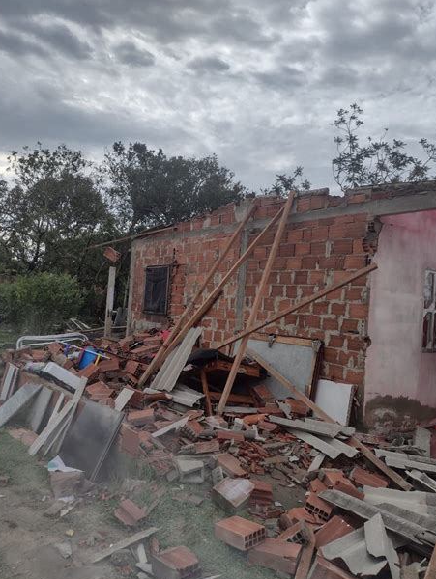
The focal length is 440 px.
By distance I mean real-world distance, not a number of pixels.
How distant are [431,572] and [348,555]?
18.6 inches

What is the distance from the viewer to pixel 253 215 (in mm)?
7053

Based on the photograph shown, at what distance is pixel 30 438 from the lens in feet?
16.3

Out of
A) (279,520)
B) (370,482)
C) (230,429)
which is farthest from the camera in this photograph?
(230,429)

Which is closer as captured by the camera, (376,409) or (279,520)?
(279,520)

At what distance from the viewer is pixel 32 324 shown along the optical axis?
12389 millimetres

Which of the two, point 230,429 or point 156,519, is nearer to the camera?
point 156,519

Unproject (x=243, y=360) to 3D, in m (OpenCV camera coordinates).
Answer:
(0.35, 1.00, 6.16)

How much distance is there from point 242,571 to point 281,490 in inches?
47.8

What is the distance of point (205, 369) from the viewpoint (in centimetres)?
595

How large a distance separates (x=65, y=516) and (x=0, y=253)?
14.8m

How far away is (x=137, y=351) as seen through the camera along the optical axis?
7.48 meters

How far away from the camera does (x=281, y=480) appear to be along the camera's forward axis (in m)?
4.08

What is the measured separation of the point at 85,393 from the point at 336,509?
10.9 ft

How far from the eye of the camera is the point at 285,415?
5315 millimetres

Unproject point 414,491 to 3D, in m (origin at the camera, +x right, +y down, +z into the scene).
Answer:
(1.68, 1.74, 3.74)

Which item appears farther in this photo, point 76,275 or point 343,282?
point 76,275

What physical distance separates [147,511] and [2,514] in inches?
46.3

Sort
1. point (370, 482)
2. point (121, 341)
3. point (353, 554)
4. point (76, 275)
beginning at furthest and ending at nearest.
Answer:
point (76, 275)
point (121, 341)
point (370, 482)
point (353, 554)

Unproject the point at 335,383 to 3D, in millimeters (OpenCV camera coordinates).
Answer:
(1489, 1190, 5518)

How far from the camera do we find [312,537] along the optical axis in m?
3.00

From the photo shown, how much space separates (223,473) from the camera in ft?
12.5

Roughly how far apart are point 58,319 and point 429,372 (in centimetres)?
1014
